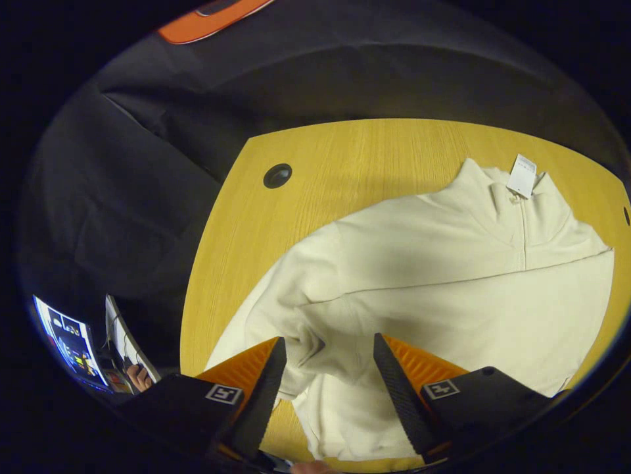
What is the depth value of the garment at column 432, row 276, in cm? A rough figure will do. 20 centimetres.
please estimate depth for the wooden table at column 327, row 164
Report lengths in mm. 334 millimetres.
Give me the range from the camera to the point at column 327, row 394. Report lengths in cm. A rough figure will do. 18 centimetres.
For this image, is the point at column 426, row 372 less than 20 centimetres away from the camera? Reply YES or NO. YES.
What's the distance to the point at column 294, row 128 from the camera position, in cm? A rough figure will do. 41 centimetres.
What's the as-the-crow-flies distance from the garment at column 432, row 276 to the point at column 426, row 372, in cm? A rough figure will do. 14 centimetres.
